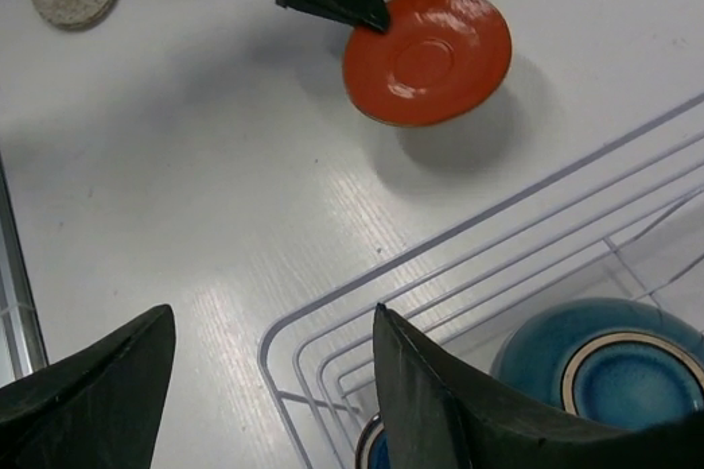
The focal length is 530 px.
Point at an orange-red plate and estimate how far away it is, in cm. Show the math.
Location: (421, 73)
Opposite edges: (345, 58), (510, 58)
Size in pixels = 510 - 345 = 165 px
Real size ≈ 11.6 cm
Distance from the camera = focal length * real size / size in pixels = 530 * 11.6 / 165 = 37.3 cm
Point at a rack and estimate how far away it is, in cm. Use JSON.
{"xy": [617, 225], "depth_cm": 35.3}
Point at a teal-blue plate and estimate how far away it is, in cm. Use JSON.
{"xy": [617, 363], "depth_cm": 24.0}
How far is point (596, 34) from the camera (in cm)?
41.1
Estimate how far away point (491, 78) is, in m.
0.351
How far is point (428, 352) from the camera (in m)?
0.107
